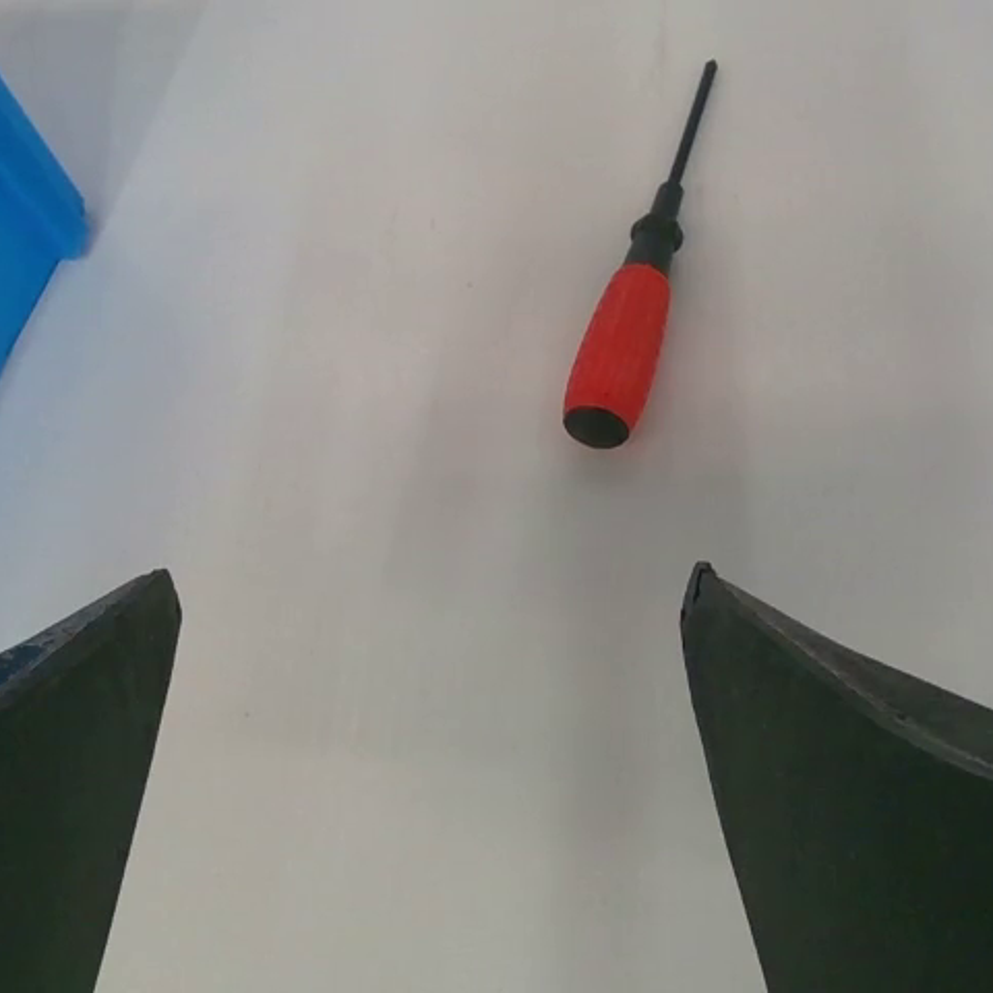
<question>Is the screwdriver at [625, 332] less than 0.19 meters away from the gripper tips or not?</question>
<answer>yes</answer>
